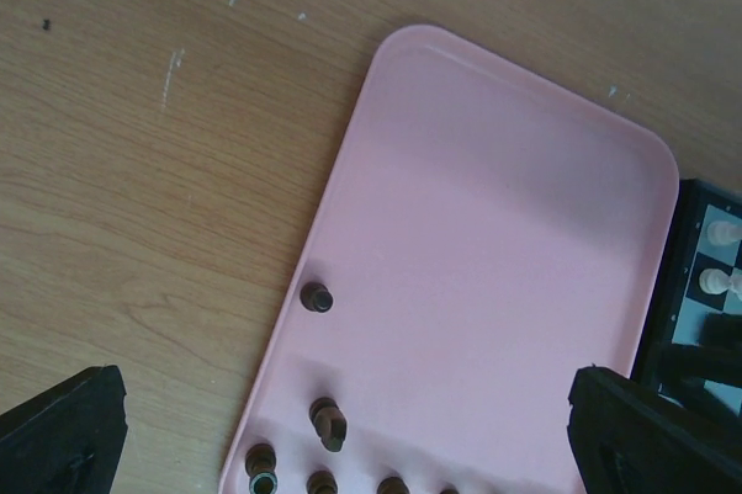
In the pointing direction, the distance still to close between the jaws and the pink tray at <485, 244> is 19.1 cm.
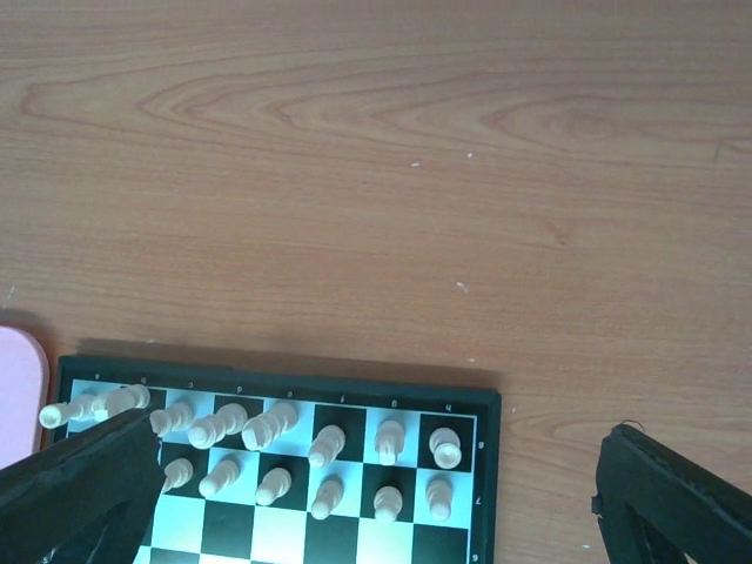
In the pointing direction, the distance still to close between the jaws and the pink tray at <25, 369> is 17.8 cm.
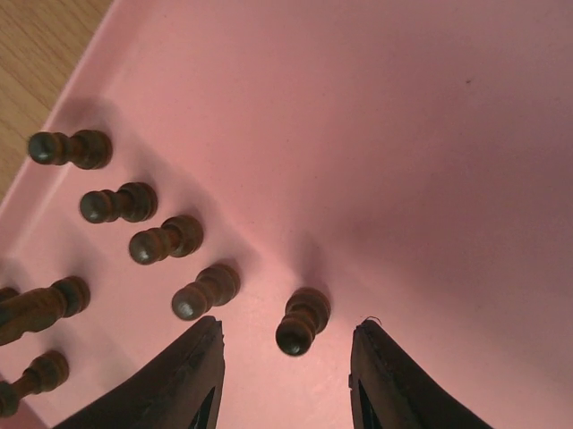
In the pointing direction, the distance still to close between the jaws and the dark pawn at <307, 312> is 1.7 cm.
